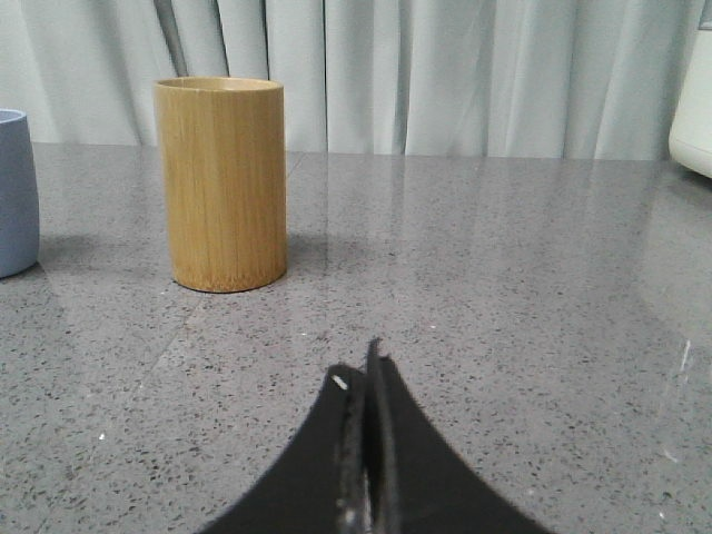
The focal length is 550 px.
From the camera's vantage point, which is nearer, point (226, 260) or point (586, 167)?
point (226, 260)

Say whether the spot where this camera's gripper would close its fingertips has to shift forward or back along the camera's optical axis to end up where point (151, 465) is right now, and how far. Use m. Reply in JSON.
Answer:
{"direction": "forward", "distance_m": 0.107}

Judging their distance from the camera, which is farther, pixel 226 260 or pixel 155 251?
pixel 155 251

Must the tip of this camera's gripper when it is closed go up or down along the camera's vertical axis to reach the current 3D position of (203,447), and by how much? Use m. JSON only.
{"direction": "down", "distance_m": 0.050}

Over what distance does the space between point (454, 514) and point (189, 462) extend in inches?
7.42

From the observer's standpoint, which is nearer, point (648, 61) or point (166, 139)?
point (166, 139)

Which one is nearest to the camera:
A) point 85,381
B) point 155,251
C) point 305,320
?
point 85,381

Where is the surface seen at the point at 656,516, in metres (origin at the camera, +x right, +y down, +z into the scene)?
(0.112, 0.097, 0.203)

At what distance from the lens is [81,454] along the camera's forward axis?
9.02 inches

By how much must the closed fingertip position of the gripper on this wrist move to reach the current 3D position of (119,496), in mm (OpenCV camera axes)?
(-91, 60, 93)

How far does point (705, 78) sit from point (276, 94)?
1.643 ft

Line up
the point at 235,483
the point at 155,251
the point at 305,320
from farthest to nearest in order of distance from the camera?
the point at 155,251, the point at 305,320, the point at 235,483

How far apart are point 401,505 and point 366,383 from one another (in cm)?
3.7

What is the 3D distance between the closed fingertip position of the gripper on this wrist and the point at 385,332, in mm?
207

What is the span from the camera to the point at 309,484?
7.1 cm

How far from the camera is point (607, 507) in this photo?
0.207 meters

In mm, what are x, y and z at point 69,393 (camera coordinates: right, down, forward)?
(-137, 67, 267)

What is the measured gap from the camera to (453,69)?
704 millimetres

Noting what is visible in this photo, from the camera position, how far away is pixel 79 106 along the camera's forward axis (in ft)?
2.509

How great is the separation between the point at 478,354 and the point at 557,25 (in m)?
0.521

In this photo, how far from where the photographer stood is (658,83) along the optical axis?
69.1 cm

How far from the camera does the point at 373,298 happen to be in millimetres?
361

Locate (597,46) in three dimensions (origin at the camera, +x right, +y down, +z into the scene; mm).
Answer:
(305, -258, 686)

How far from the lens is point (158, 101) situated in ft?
1.078

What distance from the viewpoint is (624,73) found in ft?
2.252

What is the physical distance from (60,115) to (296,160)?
34.4 cm

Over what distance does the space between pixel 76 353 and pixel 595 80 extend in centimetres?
67.0
